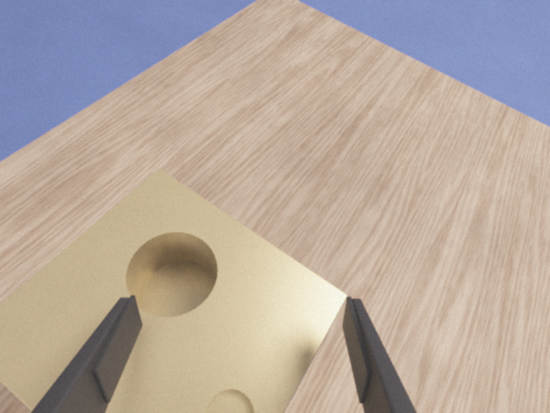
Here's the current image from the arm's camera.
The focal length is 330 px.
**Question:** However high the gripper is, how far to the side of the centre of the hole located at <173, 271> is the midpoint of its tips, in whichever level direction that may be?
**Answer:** ~3.4 centimeters

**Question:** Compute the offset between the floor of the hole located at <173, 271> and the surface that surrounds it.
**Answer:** ~3.3 centimeters

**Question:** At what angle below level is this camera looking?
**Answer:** ~58 deg

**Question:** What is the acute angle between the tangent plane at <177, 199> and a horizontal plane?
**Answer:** ~0 deg

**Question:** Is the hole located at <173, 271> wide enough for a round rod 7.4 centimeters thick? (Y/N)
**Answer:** N

